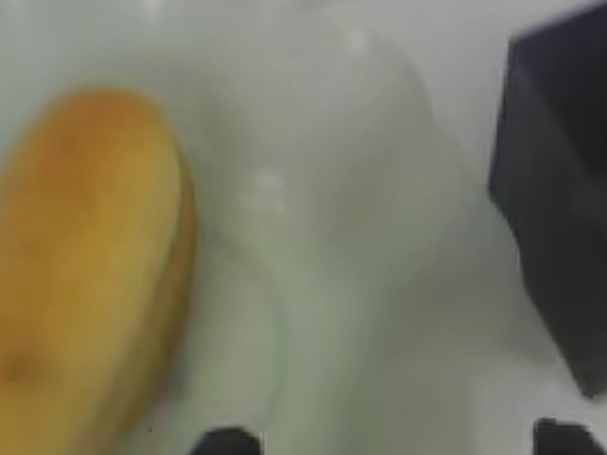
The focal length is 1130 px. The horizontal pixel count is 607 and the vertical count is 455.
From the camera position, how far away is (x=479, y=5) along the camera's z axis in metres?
0.382

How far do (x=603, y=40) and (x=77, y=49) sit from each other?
154 mm

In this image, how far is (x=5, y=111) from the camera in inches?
13.36

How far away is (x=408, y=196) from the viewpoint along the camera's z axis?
12.39 inches

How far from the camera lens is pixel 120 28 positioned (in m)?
0.338

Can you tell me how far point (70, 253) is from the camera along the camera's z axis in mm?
289

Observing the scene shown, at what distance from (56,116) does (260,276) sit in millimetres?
79

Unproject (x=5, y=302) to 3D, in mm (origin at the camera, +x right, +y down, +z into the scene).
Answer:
(-73, 18, 285)

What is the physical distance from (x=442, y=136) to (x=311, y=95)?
0.149ft

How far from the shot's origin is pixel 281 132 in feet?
1.123

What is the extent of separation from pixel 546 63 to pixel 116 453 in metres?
0.164

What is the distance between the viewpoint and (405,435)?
11.85 inches

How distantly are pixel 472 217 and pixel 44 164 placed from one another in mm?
113

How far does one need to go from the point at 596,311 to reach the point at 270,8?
133 mm

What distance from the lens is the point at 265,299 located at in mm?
345

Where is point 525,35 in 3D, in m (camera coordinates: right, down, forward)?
(0.050, -0.043, 0.251)

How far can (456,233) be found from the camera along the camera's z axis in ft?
0.989

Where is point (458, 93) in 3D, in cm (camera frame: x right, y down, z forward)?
(5.1, -4.4, 37.0)
